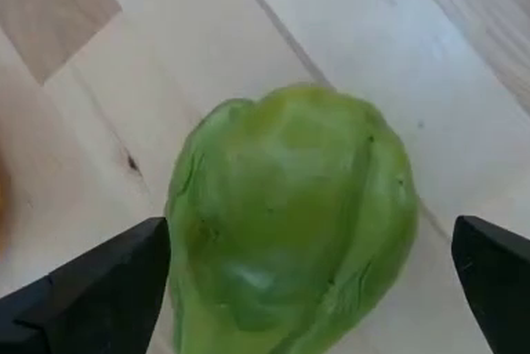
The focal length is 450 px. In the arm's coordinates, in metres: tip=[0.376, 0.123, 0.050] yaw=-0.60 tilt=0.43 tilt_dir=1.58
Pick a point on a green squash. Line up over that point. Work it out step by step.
Green squash: pixel (294, 212)
Spot straight below the gripper: (314, 241)
Gap right in the image ≈ -0.004 m
Gap up in the image ≈ 0.007 m
Image right, in the arm's axes = (cos(yaw), sin(yaw)) = (cos(-0.60), sin(-0.60)) = (0.825, -0.565)
Image up, in the arm's axes = (-sin(yaw), cos(yaw)) = (0.565, 0.825)
Move = gap right * image right + gap up * image up = -0.004 * (0.825, -0.565) + 0.007 * (0.565, 0.825) = (0.001, 0.008) m
Goal = tip + move = (0.376, 0.123) + (0.001, 0.008) = (0.377, 0.131) m
Length of the move = sqrt(0.001^2 + 0.008^2) = 0.008 m
Lined up to begin with (within 0.02 m)? 0.008 < 0.02, so yes
